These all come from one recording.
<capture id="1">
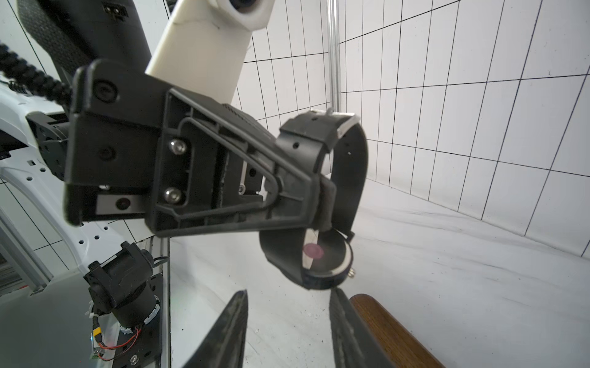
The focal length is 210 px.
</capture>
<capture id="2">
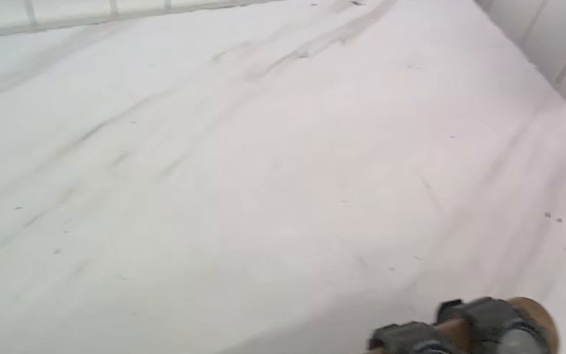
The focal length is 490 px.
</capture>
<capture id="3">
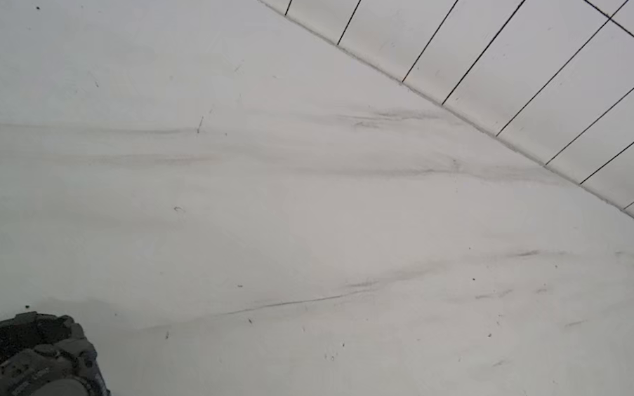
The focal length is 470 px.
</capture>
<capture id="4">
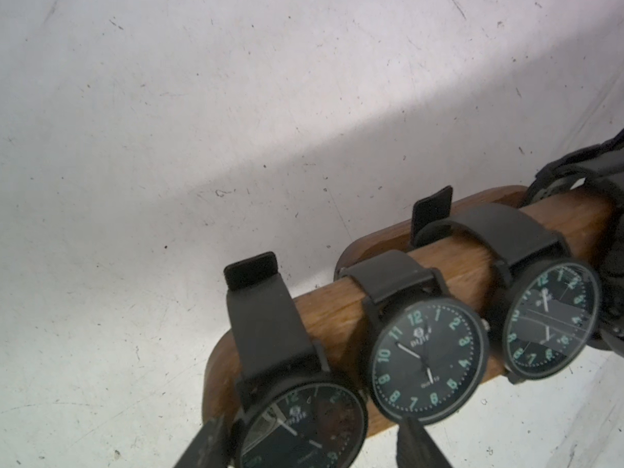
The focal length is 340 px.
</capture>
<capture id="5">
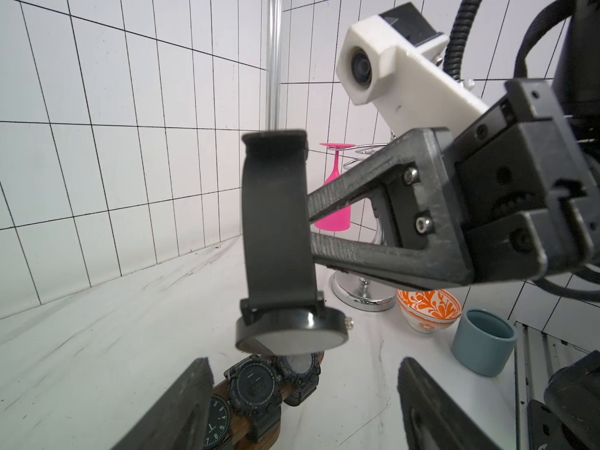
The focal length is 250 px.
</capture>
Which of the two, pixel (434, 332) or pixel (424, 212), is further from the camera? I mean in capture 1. Pixel (424, 212)
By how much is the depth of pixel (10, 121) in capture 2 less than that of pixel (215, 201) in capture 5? 32.1 cm
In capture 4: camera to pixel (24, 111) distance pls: About 15.5 cm
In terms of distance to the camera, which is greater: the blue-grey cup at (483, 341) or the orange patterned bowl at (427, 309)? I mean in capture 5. The orange patterned bowl
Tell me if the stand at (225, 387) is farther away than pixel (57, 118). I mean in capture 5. No
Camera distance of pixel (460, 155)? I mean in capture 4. About 18.1 cm
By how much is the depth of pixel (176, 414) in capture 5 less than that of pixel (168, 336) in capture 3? 17.8 cm
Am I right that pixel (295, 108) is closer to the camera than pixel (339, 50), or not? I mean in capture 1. No
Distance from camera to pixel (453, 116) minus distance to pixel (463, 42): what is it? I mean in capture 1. About 7.9 cm
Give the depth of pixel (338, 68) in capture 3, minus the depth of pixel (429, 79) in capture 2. -11.2 cm
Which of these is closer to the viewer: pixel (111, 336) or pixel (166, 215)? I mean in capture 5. Pixel (111, 336)
